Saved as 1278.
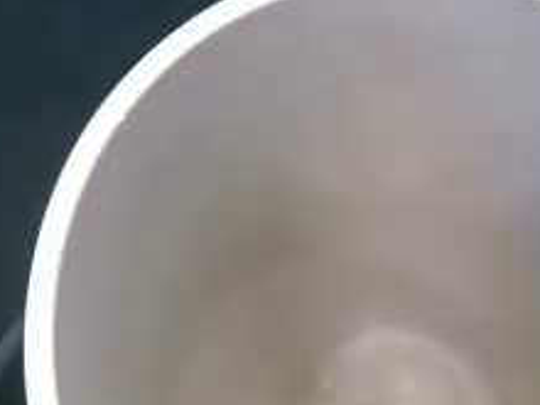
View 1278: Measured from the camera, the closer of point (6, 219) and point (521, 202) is point (521, 202).
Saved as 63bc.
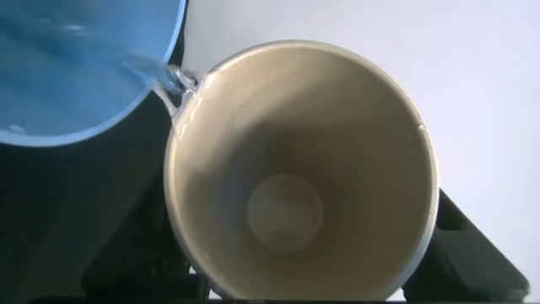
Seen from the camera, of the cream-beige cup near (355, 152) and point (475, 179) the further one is point (475, 179).
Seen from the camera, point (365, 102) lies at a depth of 9.2 centimetres.
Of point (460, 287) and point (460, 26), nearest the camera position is point (460, 287).
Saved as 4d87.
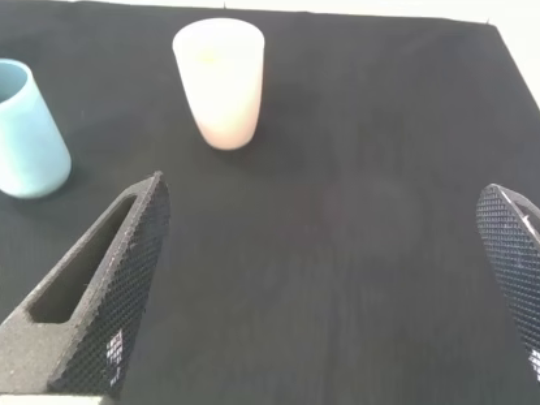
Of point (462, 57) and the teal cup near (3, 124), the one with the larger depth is point (462, 57).
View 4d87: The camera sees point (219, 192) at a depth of 40.3 centimetres.
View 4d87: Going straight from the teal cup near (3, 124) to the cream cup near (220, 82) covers 16.8 centimetres.
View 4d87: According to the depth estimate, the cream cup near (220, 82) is 36.1 centimetres from the camera.
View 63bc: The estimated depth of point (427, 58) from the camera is 32.7 centimetres.
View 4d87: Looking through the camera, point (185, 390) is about 28.8 centimetres away.
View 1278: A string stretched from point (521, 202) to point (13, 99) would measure 23.6 centimetres.
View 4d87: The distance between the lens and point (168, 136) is 45.5 centimetres.
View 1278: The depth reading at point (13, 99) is 30.4 centimetres.
